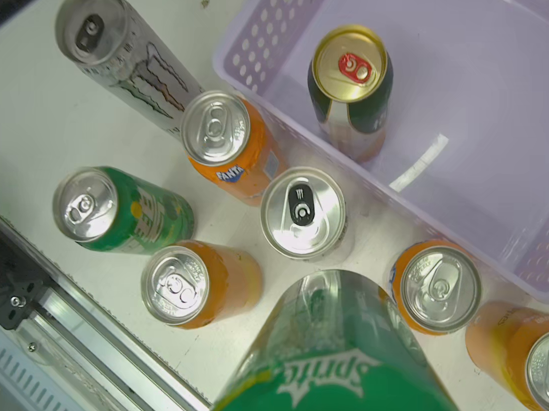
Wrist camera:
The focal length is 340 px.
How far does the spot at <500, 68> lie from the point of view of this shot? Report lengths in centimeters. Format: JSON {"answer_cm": 33.5}
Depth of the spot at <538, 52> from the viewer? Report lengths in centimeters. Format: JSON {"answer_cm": 32.9}
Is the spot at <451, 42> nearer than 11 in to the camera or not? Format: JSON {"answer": false}
